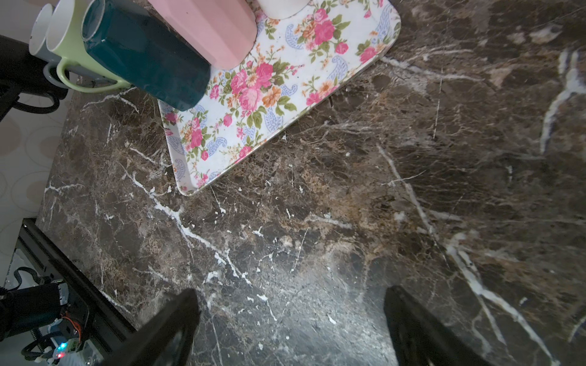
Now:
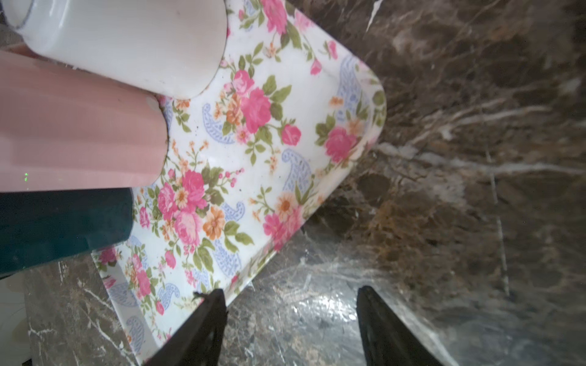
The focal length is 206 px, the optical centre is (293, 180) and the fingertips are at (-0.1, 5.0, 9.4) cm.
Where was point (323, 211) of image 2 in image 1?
[347, 94]
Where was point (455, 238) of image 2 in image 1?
[416, 109]
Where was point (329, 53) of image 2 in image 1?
[378, 4]
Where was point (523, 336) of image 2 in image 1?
[435, 158]
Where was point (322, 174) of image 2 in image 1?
[353, 71]
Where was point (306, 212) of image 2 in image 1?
[335, 90]
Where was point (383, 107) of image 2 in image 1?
[396, 31]
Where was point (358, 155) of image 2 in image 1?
[373, 59]
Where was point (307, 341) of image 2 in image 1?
[313, 171]
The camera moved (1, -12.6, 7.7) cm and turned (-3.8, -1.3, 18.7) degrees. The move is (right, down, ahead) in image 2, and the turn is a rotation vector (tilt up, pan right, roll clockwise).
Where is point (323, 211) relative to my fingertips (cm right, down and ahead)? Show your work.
Match in image 1: (347, 94)
Lens distortion: small
Corrected for the turn = (347, 94) rotated by (3.8, 1.3, -18.7) degrees = (320, 63)
Shift in y = 63 - 211 = -148 px
Pixels from centre = 63 - 180 = -117 px
Depth = (focal length * move down - pixels from centre * move ahead) / shift = (206 * (-12.6) - (-117) * 7.7) / (-148) = (-2595.6 - (-900.9)) / (-148) = -1694.7 / (-148) = 11.5 cm
Right of the camera = (x - centre x) * depth / focal length = (323 - 293) * 11.5 / 206 = 1.7 cm
Down from the camera = (y - centre y) * depth / focal length = (211 - 180) * 11.5 / 206 = 1.7 cm
From the fingertips = (right, down, depth) - fingertips = (1.7, 1.7, 11.5) - (-0.1, 5.0, 9.4) = (1.8, -3.3, 2.1) cm
Between the fingers? no
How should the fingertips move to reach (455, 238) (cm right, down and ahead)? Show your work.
Match in image 1: (416, 109)
Lens distortion: small
Corrected for the turn = (416, 109) rotated by (3.8, 1.3, -18.7) degrees = (393, 54)
Shift in y = 54 - 238 = -184 px
Pixels from centre = 54 - 180 = -126 px
Depth = (focal length * move down - pixels from centre * move ahead) / shift = (206 * (-12.6) - (-126) * 7.7) / (-184) = (-2595.6 - (-970.2)) / (-184) = -1625.4 / (-184) = 8.8 cm
Right of the camera ≈ 7.0 cm
Down from the camera ≈ 2.3 cm
From the fingertips = (right, down, depth) - fingertips = (7.0, 2.3, 8.8) - (-0.1, 5.0, 9.4) = (7.1, -2.7, -0.6) cm
Between the fingers? no
